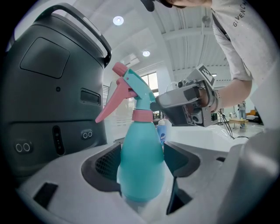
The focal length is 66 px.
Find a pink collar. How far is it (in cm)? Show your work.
Pixel: (142, 115)
Edge pixels: (132, 115), (152, 116)
Size in the image = sqrt((152 - 132)**2 + (116 - 115)**2) = 20 px
Real size ~ 2.7 cm
Depth = focal length * real size / size in the image = 66 * 2.7 / 20 = 8.9 cm
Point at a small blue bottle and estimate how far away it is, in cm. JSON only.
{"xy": [162, 131], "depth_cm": 26.1}
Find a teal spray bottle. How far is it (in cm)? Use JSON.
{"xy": [142, 161], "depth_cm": 6.4}
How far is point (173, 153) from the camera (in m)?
0.061
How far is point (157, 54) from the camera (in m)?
3.810
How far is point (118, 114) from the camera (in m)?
0.577
